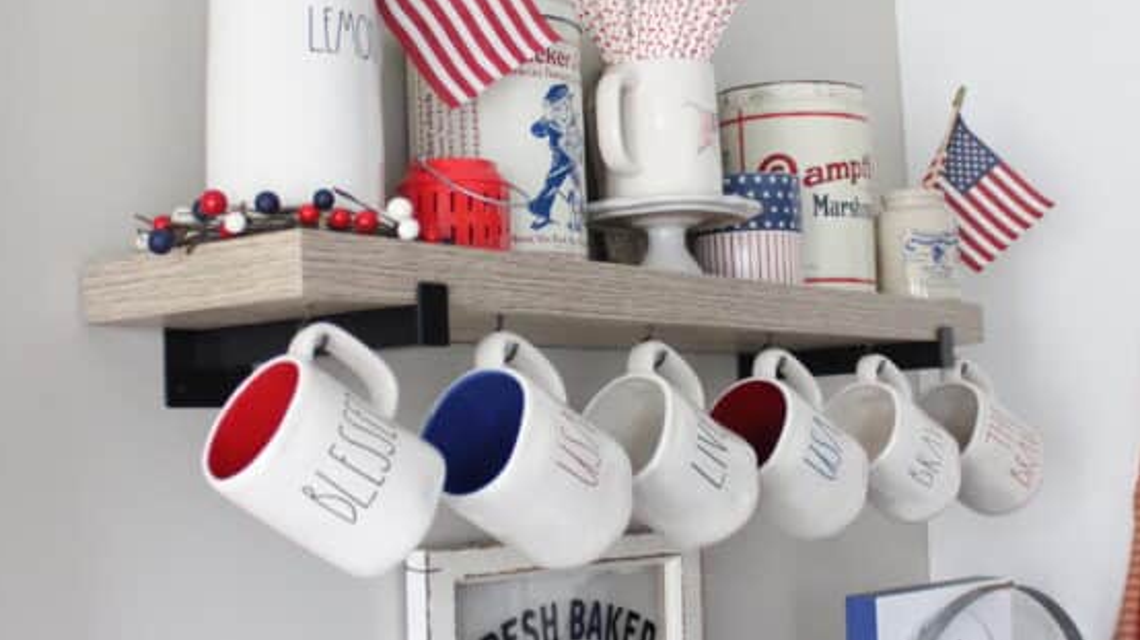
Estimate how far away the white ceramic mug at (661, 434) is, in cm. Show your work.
Edge pixels: (613, 379), (730, 539)
Physical span ≈ 12.6 cm
Span in the image = √((730 − 613)² + (539 − 379)²) = 198 px
Focal length ≈ 1840 px
Depth = focal length × physical span / span in the image = 1840 × 12.6 / 198 = 117.1 cm
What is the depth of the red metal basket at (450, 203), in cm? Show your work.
Edge pixels: (402, 191), (509, 191)
Physical span ≈ 6.5 cm
Span in the image = 509 − 402 = 107 px
Depth = focal length × physical span / span in the image = 1840 × 6.5 / 107 = 111.8 cm
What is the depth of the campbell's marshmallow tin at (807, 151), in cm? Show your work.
Edge pixels: (815, 81), (815, 284)
Physical span ≈ 16.3 cm
Span in the image = 284 − 81 = 203 px
Depth = focal length × physical span / span in the image = 1840 × 16.3 / 203 = 147.7 cm
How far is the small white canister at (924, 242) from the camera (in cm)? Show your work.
Edge pixels: (919, 185), (919, 299)
Physical span ≈ 9.7 cm
Span in the image = 299 − 185 = 114 px
Depth = focal length × physical span / span in the image = 1840 × 9.7 / 114 = 156.6 cm
